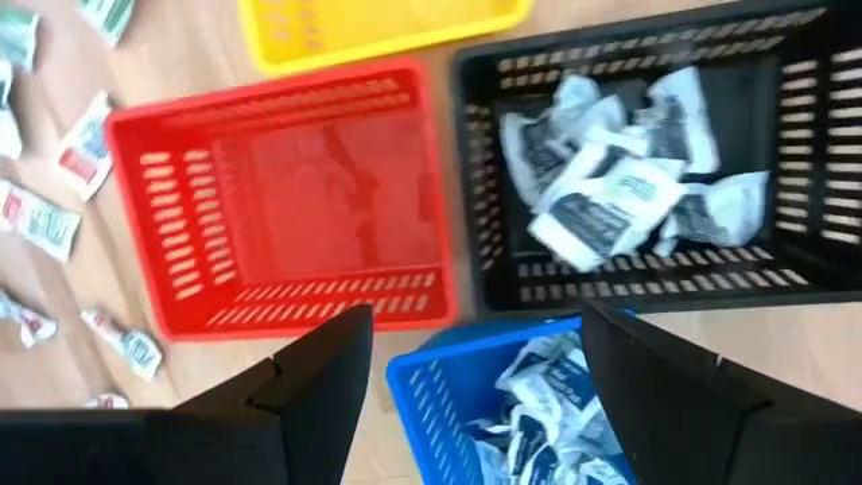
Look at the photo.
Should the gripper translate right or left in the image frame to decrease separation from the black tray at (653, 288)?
Right

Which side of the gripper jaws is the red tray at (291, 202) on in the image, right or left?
Left

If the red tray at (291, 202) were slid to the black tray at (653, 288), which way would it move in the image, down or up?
Down

